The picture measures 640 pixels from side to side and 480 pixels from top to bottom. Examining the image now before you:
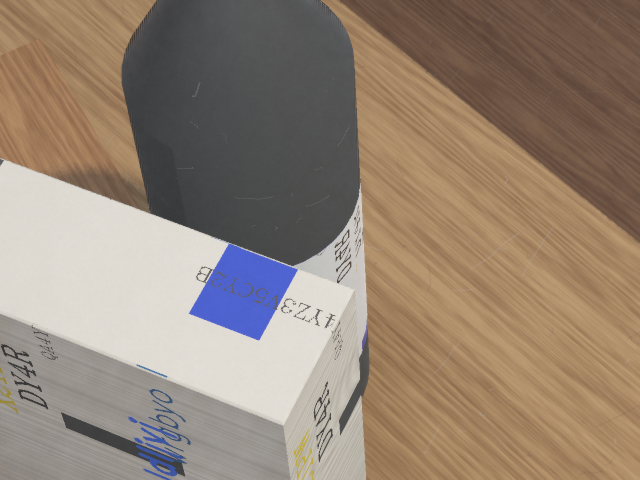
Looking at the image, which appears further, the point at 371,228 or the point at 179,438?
the point at 371,228

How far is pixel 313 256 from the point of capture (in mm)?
748

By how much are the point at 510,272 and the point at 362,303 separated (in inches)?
4.84

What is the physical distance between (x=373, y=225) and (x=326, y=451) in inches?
12.99

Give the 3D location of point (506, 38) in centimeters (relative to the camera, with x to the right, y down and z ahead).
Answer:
(18.4, -19.9, 184.8)

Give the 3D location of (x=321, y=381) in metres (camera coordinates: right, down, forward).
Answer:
(0.000, 0.044, 0.585)

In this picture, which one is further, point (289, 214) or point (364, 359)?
point (364, 359)

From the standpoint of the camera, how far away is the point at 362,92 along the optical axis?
38.94 inches

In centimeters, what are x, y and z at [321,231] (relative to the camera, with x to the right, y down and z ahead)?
(0.1, -0.3, 73.9)

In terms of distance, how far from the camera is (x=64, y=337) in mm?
580

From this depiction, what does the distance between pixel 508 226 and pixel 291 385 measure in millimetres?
390

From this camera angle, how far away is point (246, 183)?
692 millimetres

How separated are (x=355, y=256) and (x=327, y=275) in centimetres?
2.2

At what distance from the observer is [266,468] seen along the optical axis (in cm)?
59.2

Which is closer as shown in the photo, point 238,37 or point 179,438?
point 179,438

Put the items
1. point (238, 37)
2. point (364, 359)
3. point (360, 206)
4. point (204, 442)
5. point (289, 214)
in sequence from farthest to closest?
point (364, 359) → point (360, 206) → point (289, 214) → point (238, 37) → point (204, 442)

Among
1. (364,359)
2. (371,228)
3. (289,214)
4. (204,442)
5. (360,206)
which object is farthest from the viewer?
(371,228)

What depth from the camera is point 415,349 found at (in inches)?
35.55

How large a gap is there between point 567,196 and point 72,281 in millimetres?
412

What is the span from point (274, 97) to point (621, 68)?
119.6 cm

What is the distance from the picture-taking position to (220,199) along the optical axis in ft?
2.303

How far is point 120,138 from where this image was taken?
0.980 meters

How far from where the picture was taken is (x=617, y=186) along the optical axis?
1746mm
